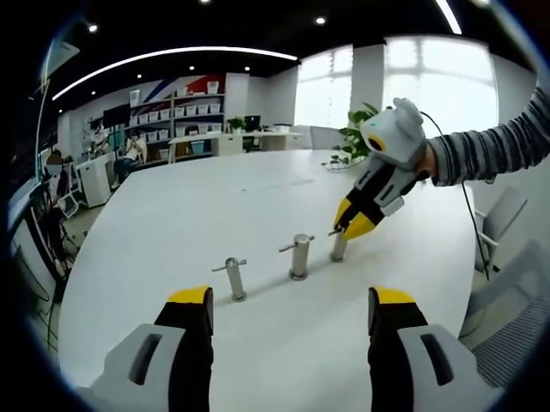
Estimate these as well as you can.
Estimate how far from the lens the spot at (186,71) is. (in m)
~3.49 meters
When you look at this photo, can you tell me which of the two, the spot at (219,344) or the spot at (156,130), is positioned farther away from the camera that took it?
the spot at (156,130)
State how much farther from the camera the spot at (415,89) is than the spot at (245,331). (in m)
~1.44 meters
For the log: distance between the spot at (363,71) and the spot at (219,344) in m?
~3.36 meters
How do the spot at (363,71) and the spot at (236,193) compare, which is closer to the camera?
the spot at (236,193)
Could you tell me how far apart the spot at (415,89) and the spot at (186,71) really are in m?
~5.52 meters
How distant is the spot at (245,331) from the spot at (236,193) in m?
~0.39 meters
